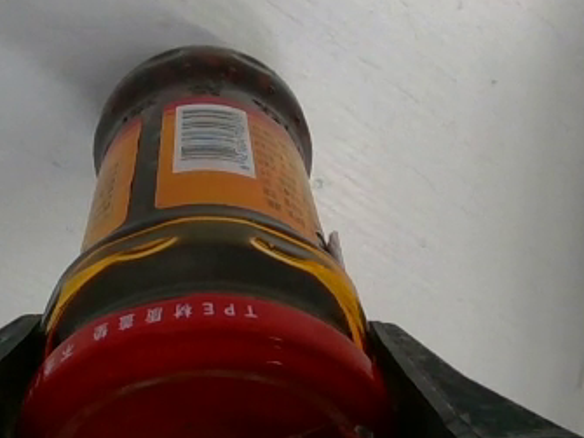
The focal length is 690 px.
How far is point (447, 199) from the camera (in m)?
0.27
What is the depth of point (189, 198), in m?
0.13
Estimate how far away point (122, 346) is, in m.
0.10
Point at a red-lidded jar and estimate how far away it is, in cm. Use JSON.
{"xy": [206, 430], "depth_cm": 10.2}
